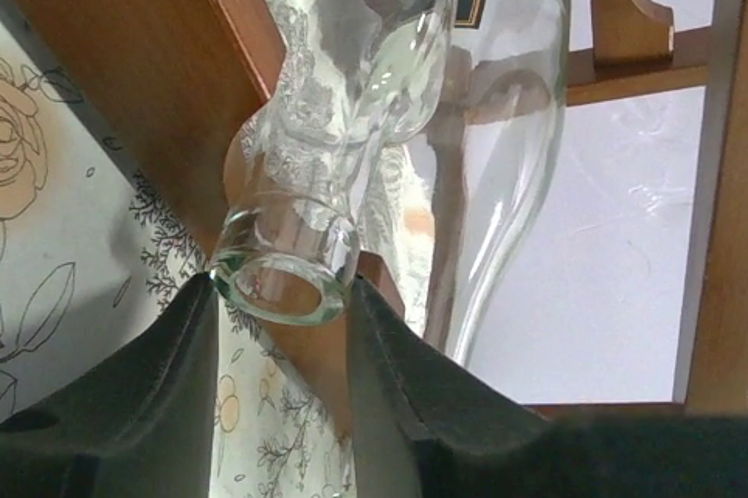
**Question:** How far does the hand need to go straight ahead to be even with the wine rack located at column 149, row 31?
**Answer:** It's 0.7 in.

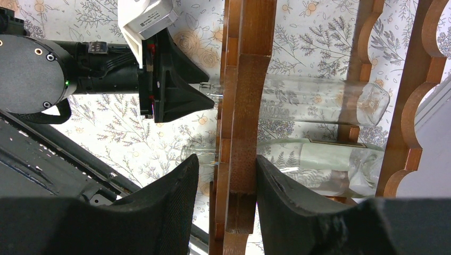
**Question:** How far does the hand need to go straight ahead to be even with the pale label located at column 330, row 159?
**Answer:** It's 4.2 in.

